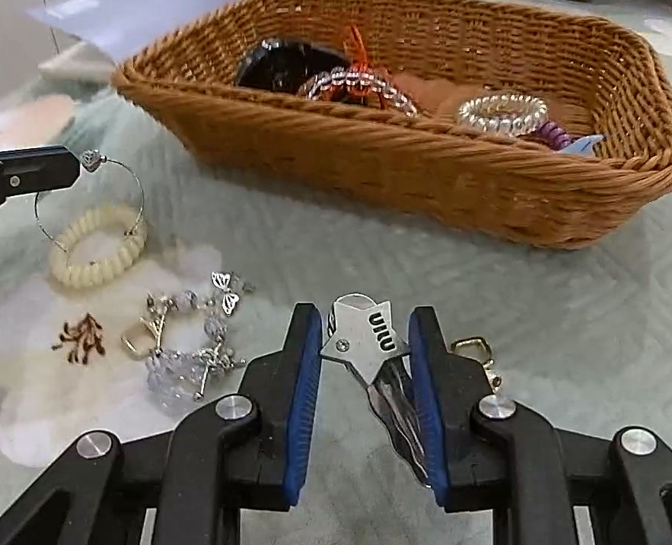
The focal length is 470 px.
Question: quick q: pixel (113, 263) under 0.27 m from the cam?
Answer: yes

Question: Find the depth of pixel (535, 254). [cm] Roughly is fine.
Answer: That's 19 cm.

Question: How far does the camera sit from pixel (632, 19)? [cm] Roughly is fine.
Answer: Roughly 43 cm from the viewpoint.

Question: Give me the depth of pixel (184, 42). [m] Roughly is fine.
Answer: 0.26 m.

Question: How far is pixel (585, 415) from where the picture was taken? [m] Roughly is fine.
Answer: 0.14 m from the camera.

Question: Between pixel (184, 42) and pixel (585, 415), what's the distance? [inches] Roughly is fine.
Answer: About 11 in apart.

